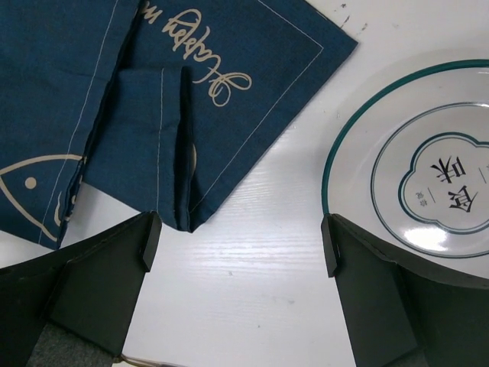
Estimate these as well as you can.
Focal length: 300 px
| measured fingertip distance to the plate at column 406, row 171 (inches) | 5.9 |
